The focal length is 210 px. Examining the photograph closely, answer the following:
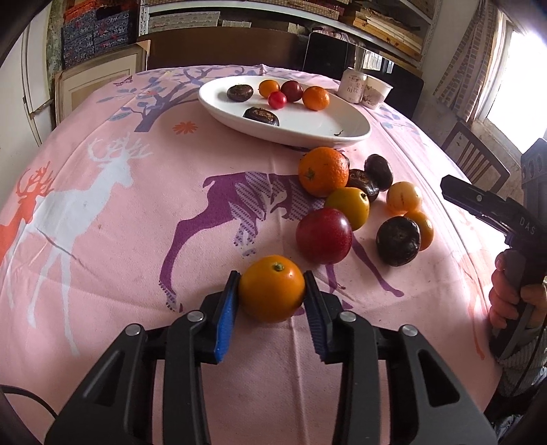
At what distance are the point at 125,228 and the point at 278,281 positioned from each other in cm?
12.2

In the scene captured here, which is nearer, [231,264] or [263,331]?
[263,331]

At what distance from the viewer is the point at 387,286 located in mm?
142

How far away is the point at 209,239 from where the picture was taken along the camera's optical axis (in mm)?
144

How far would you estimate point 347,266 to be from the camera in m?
0.150

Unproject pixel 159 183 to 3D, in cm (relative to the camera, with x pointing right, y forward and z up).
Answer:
(-9.9, 16.6, 3.7)

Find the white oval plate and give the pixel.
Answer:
(342, 137)

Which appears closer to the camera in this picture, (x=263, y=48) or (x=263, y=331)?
(x=263, y=331)

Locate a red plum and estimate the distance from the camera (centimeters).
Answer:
(324, 236), 12.7 centimeters

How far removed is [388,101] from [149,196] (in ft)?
5.006

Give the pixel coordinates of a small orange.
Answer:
[272,289]

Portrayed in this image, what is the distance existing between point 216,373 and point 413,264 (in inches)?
7.13

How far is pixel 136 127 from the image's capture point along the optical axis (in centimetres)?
21.8

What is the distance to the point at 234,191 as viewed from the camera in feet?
0.578

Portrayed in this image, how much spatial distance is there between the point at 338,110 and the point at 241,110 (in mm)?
172

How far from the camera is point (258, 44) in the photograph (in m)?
0.815

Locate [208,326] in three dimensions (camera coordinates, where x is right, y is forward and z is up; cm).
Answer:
(-2.5, 7.5, -4.1)

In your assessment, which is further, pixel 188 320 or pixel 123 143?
pixel 123 143

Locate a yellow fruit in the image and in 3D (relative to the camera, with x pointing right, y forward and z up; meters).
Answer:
(349, 207), at (0.059, 0.151, 0.013)

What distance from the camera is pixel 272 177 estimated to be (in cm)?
19.6

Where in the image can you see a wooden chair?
[479,164]

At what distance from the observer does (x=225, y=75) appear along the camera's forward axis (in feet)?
1.320
